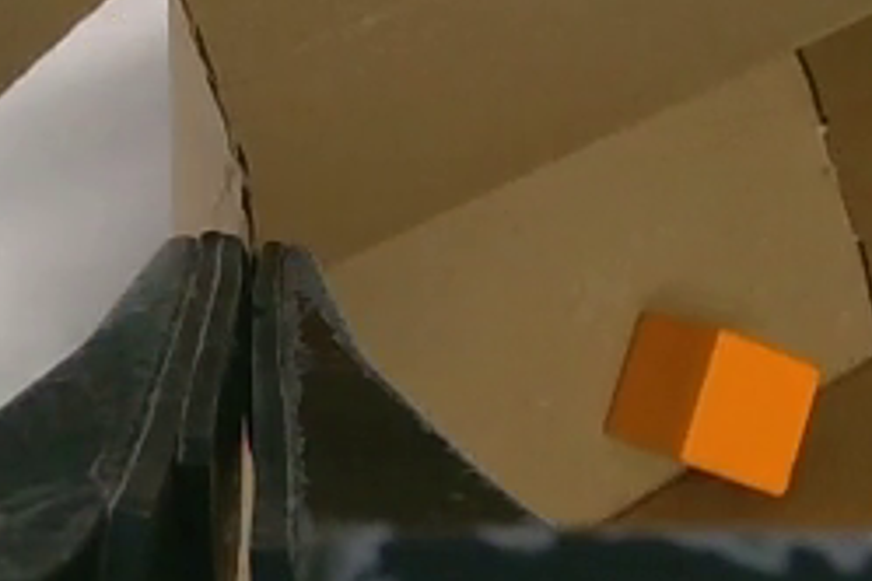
**Is the width of the cube located at (712,404) smaller than 50 millimetres? (yes/no)**
Yes.

**Identify the direction, left or right, in which the cube located at (712,404) must move to be horizontally centred in the picture.**
Left.

